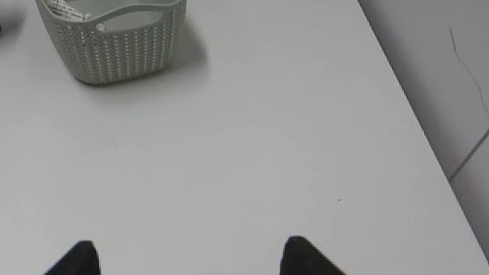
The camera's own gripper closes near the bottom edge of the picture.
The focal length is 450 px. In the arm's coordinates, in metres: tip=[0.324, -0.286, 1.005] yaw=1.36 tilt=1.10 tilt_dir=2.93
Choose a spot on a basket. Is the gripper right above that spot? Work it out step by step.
Basket: at (127, 40)
Spot straight below the gripper: below the picture
Gap right in the picture ≈ -0.058 m
Gap up in the picture ≈ 0.333 m
Picture right, in the arm's axes = (cos(yaw), sin(yaw)) = (cos(1.36), sin(1.36)) = (0.209, 0.978)
Picture up, in the arm's axes = (-sin(yaw), cos(yaw)) = (-0.978, 0.209)
Move = gap right × picture right + gap up × picture up = -0.058 × (0.209, 0.978) + 0.333 × (-0.978, 0.209) = (-0.338, 0.013) m
Target = tip + move = (0.324, -0.286) + (-0.338, 0.013) = (-0.014, -0.273) m
Distance to move = √((-0.338)² + 0.013²) = 0.338 m
Lined up (within 0.02 m)? 0.338 ≥ 0.02, so no
